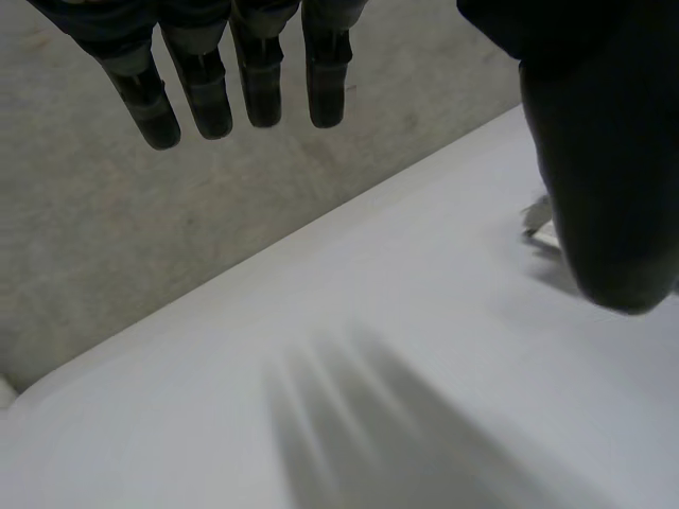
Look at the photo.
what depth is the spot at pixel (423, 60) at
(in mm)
735mm.

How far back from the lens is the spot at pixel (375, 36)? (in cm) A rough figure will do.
70cm.

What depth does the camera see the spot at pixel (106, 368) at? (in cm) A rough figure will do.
54cm.

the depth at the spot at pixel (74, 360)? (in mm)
625mm.

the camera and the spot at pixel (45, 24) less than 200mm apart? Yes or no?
No.

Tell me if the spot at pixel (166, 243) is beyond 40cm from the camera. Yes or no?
Yes.

